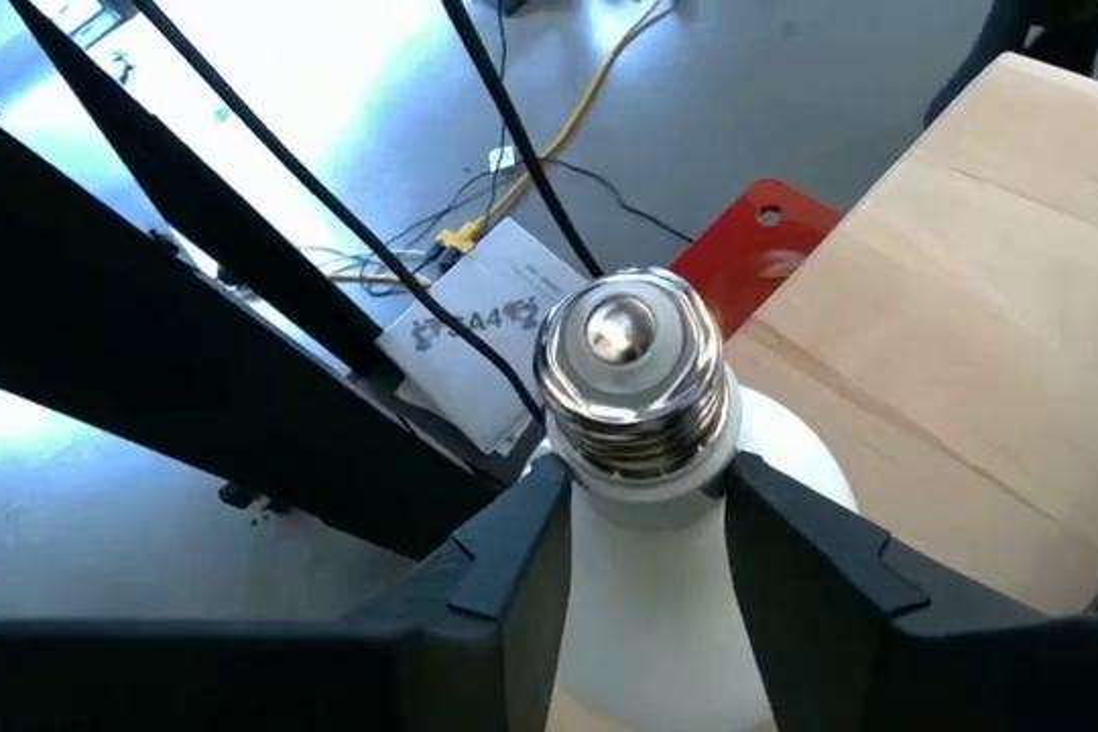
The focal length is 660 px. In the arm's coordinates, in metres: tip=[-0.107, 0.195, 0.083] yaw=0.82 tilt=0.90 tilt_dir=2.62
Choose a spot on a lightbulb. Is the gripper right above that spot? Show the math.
Lightbulb: pixel (633, 440)
Where the gripper would land: (656, 486)
Gap right in the picture ≈ 0.000 m
Gap up in the picture ≈ 0.000 m
Picture right, in the arm's axes = (cos(yaw), sin(yaw)) = (cos(0.82), sin(0.82)) = (0.682, 0.731)
Picture up, in the arm's axes = (-sin(yaw), cos(yaw)) = (-0.731, 0.682)
Move = gap right × picture right + gap up × picture up = 0.000 × (0.682, 0.731) + 0.000 × (-0.731, 0.682) = (0.000, 0.000) m
Target = tip + move = (-0.107, 0.195) + (0.000, 0.000) = (-0.107, 0.195) m
Distance to move = √(0.000² + 0.000²) = 0.000 m
Lined up (within 0.02 m)? 0.000 < 0.02, so yes
